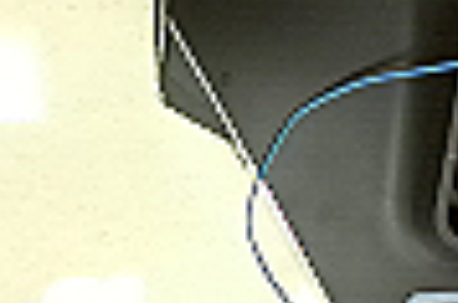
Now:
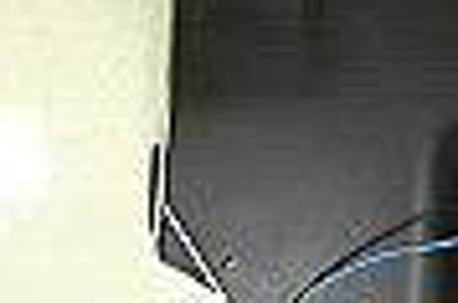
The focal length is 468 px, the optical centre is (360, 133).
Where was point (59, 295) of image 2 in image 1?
[70, 164]
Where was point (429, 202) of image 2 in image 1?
[412, 38]
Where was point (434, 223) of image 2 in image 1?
[417, 58]
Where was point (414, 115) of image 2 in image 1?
out of view
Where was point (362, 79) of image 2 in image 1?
out of view
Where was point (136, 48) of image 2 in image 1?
out of view
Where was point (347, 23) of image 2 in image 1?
out of view
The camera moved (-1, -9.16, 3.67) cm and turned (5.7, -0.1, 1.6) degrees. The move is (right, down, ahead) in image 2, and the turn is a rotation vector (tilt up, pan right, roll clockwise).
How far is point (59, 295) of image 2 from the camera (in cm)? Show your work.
Same point in image 1: (70, 164)
Lens distortion: small
Without the rotation = (70, 164) rotated by (-5.7, 0.1, -1.6) degrees = (69, 219)
Disparity in y = 219 - 295 = -76 px
Pixels from centre = 219 - 133 = 86 px
Depth = (focal length × move down - pixels from centre × move ahead) / disparity = (468 × (-9.16) - 86 × 3.67) / (-76) = (-4286.88 - 315.62) / (-76) = -4602.5 / (-76) = 60.6 cm
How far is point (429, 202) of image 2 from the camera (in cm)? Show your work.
Same point in image 1: (412, 38)
Lens distortion: small
Without the rotation = (412, 38) rotated by (-5.7, 0.1, -1.6) degrees = (410, 84)
Disparity in y = 84 - 202 = -118 px
Pixels from centre = 84 - 133 = -49 px
Depth = (focal length × move down - pixels from centre × move ahead) / disparity = (468 × (-9.16) - (-49) × 3.67) / (-118) = (-4286.88 - (-179.83)) / (-118) = -4107.05 / (-118) = 34.8 cm
